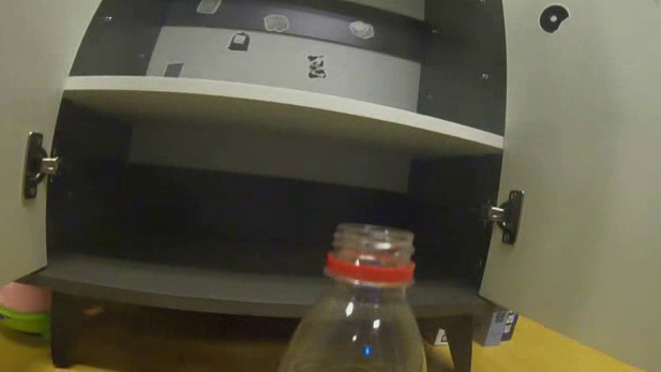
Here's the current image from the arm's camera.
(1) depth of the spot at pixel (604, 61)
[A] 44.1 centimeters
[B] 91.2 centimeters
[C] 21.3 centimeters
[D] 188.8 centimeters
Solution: C
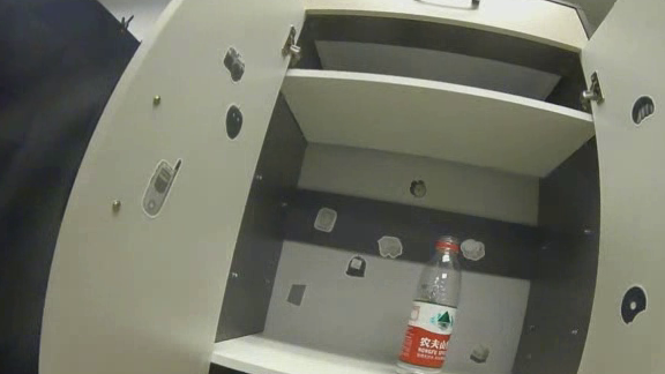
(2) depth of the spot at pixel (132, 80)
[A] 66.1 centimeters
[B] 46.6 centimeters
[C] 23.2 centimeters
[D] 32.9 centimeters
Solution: C
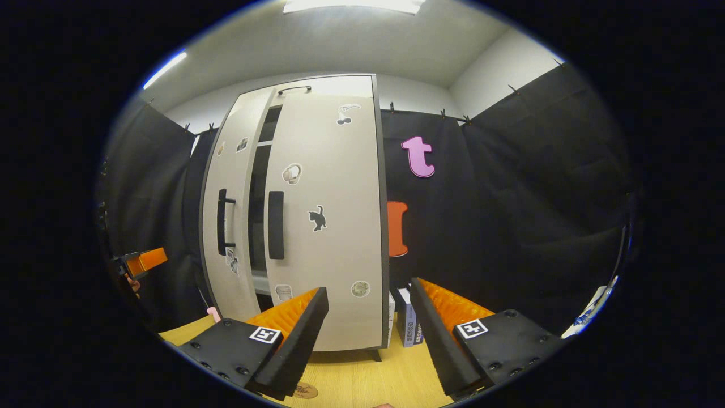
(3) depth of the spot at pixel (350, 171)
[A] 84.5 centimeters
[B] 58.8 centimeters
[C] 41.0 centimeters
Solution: C
